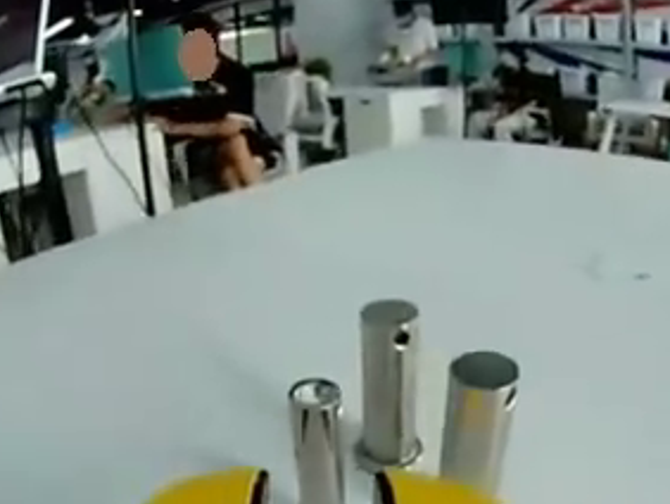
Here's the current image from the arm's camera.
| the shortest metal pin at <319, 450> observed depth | 12.8 centimetres |
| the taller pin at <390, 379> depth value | 16.1 centimetres |
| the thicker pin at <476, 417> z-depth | 12.3 centimetres |
